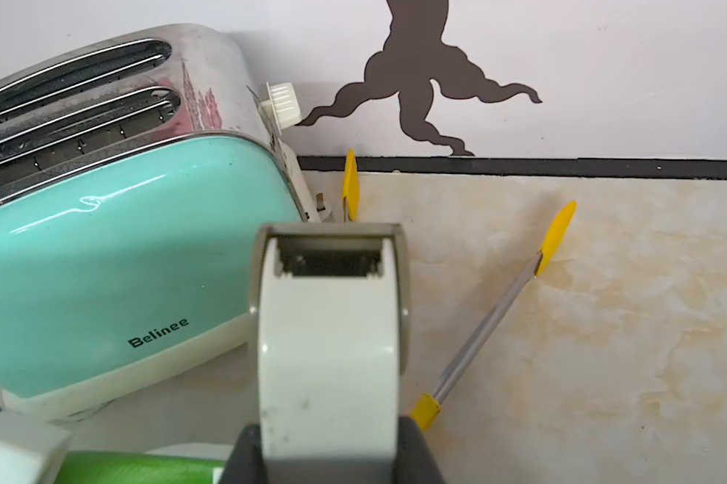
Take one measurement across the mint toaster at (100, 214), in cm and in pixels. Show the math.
Real size ≈ 24.3 cm
Edge pixels: (40, 64), (166, 376)
Apparent size = √((166 - 40)² + (376 - 64)²) = 336 px
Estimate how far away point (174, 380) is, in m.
0.409
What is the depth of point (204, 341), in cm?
38.6
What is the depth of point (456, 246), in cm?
45.4
